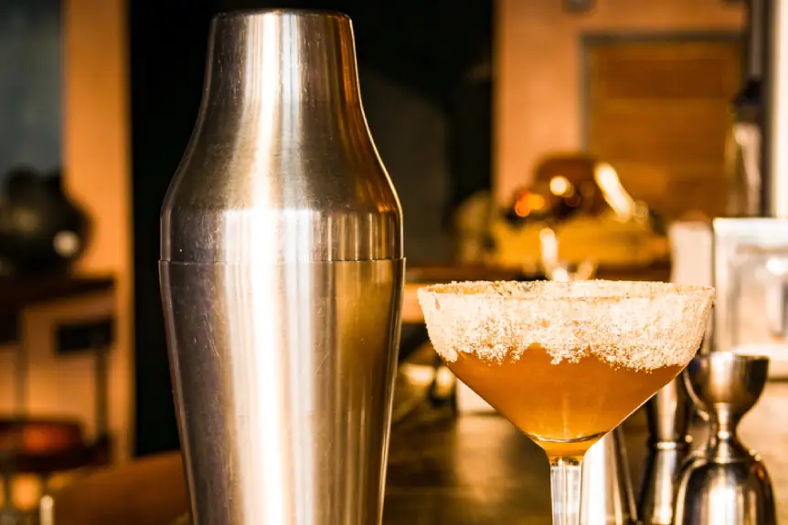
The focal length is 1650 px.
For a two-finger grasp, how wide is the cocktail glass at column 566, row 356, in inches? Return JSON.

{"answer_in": 3.7}

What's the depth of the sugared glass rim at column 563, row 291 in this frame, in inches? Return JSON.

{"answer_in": 27.3}

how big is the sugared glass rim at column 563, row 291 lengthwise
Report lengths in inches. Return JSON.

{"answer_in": 4.7}

